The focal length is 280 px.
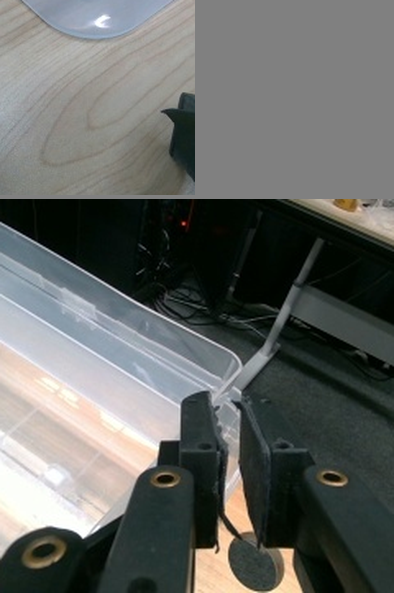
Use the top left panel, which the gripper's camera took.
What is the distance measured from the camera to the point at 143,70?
0.125 metres

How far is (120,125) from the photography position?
11.1cm

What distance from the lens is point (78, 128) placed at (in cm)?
10.8

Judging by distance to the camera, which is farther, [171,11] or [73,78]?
[171,11]

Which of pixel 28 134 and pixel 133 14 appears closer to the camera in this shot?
pixel 28 134

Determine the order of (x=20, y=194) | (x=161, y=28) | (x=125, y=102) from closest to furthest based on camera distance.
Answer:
(x=20, y=194)
(x=125, y=102)
(x=161, y=28)

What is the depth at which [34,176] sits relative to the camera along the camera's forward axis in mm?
96

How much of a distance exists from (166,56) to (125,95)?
0.092ft

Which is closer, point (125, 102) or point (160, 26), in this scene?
point (125, 102)

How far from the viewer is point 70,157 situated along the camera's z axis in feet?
0.333

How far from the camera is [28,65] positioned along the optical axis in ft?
0.383

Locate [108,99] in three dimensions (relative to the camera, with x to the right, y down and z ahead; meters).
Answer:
(0.004, 0.001, 0.116)

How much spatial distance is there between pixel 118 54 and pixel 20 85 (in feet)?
0.147

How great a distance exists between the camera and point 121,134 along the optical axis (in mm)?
109

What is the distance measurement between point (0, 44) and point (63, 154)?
0.182 ft

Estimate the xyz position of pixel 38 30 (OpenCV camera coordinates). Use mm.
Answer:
(-27, -30, 126)

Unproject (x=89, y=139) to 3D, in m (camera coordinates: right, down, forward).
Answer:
(-0.003, 0.016, 0.106)

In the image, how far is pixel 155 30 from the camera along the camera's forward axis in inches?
5.39

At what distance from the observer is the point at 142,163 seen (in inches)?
4.15

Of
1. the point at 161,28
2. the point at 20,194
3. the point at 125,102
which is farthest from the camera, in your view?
the point at 161,28

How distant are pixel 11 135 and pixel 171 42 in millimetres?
82

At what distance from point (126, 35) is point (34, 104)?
5.3 centimetres
